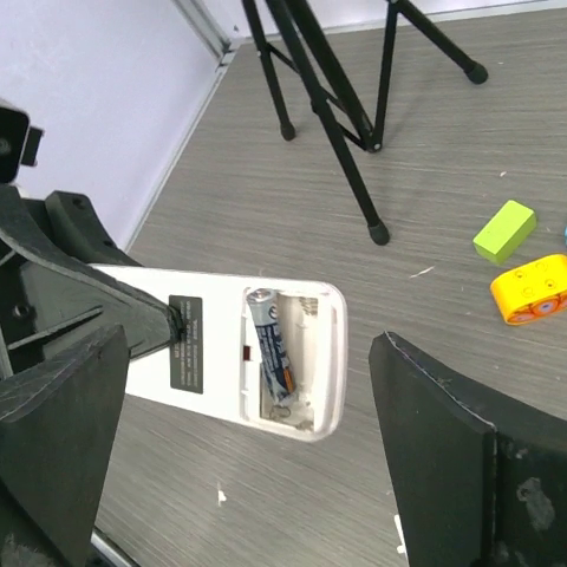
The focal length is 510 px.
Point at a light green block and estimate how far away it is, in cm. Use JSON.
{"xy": [510, 225], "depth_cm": 44.0}
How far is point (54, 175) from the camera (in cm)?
71.8
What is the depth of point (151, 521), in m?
0.528
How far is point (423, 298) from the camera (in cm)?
47.9
